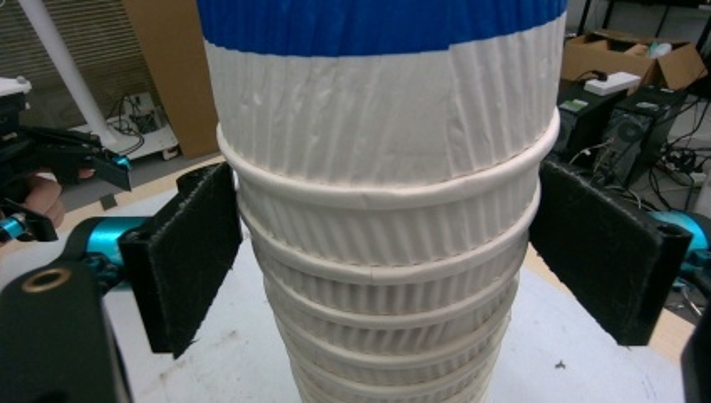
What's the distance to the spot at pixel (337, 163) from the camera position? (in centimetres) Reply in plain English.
The distance from the camera to the spot at pixel (337, 163) is 5.7 centimetres.
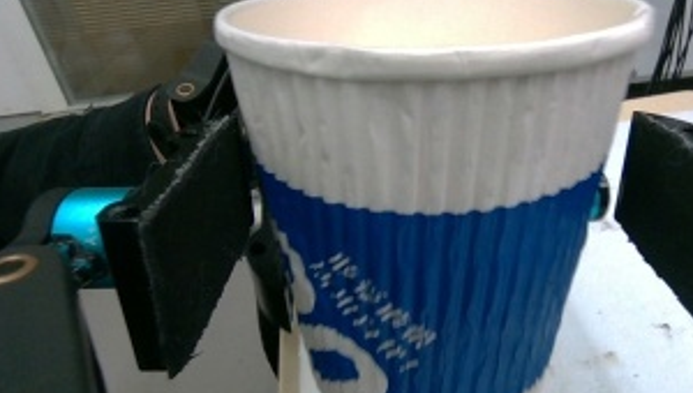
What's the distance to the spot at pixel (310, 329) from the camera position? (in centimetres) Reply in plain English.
The distance from the camera to the spot at pixel (310, 329) is 10.0 centimetres.
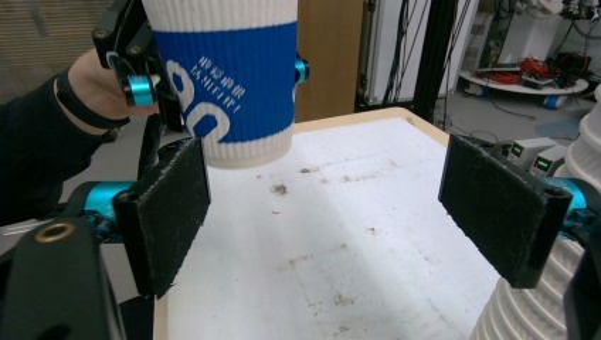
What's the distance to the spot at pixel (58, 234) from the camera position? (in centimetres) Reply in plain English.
The distance from the camera to the spot at pixel (58, 234) is 6.4 centimetres.
